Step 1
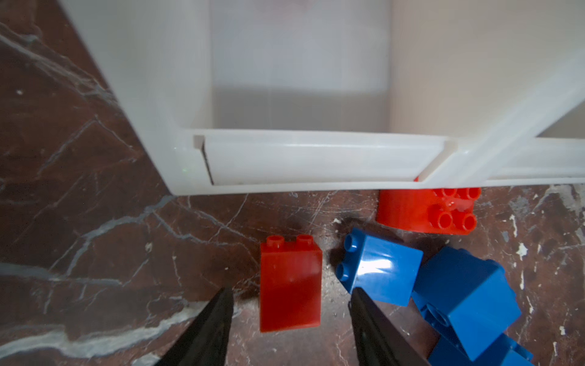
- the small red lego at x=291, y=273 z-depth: 10 centimetres
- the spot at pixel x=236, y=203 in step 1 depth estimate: 11 centimetres
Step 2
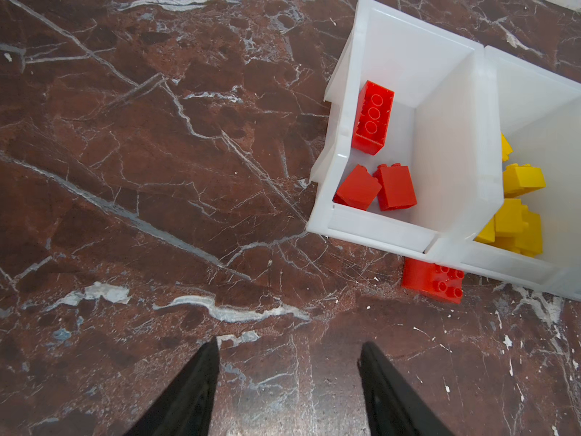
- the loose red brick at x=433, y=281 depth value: 22 centimetres
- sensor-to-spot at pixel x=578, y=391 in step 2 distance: 25 centimetres
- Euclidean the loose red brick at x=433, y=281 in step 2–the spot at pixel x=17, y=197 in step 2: 35 centimetres
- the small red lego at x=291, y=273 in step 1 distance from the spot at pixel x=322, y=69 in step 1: 10 centimetres
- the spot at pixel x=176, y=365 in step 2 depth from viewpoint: 19 centimetres
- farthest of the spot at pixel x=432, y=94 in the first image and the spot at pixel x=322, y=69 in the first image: the spot at pixel x=322, y=69 in the first image
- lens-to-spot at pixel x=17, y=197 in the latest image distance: 19 centimetres
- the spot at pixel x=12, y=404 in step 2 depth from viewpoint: 16 centimetres
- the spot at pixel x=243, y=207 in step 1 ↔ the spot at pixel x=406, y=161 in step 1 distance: 8 centimetres
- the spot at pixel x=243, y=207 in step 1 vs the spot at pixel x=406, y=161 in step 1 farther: the spot at pixel x=243, y=207 in step 1
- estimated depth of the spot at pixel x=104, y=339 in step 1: 10 centimetres
